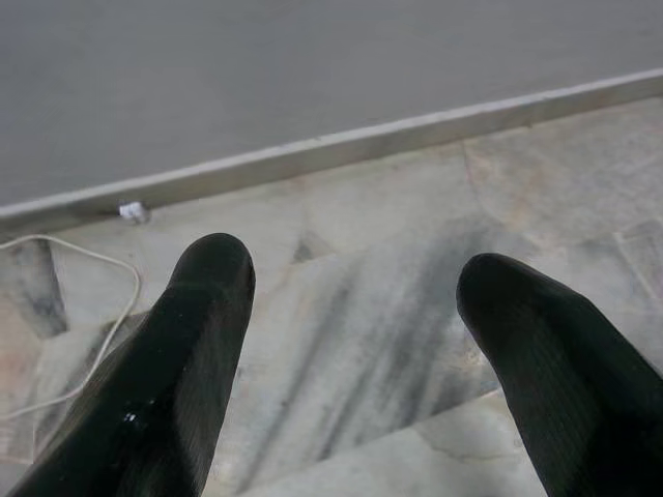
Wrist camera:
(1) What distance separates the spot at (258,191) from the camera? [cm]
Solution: 82.7 centimetres.
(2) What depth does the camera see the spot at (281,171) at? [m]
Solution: I'd say 0.812 metres.
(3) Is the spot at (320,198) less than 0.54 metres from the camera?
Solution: no
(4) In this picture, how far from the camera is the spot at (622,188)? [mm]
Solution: It's about 909 millimetres away.
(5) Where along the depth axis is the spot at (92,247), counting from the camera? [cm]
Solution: About 74.2 centimetres from the camera.
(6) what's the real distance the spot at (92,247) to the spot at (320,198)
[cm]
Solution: Around 42.5 centimetres.
